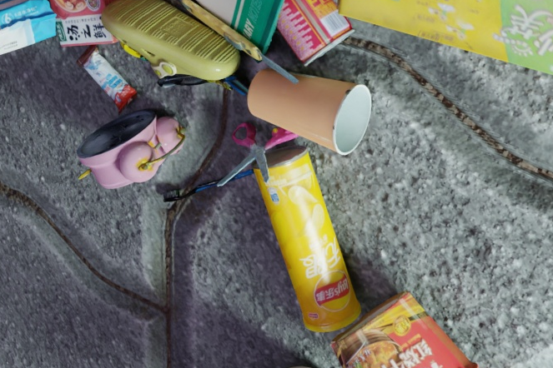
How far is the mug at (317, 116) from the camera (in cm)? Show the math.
Edges: (247, 98), (370, 120)
Physical span across the line of sight ≈ 13.9 cm
Apparent span = √((370 - 247)² + (120 - 98)²) = 125 px
Focal length ≈ 770 px
Depth = focal length × physical span / apparent span = 770 × 13.9 / 125 = 85.6 cm
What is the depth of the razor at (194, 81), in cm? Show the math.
Edges: (158, 79), (248, 88)
Physical span across the line of sight ≈ 11.3 cm
Apparent span = √((248 - 158)² + (88 - 79)²) = 90 px
Depth = focal length × physical span / apparent span = 770 × 11.3 / 90 = 96.7 cm
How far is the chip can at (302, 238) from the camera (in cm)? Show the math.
Edges: (276, 149), (337, 330)
Physical span across the line of sight ≈ 22.8 cm
Apparent span = √((337 - 276)² + (330 - 149)²) = 191 px
Depth = focal length × physical span / apparent span = 770 × 22.8 / 191 = 91.9 cm
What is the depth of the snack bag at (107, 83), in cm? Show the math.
Edges: (84, 52), (129, 102)
Physical span across the line of sight ≈ 9.4 cm
Apparent span = √((129 - 84)² + (102 - 52)²) = 67 px
Depth = focal length × physical span / apparent span = 770 × 9.4 / 67 = 108.0 cm
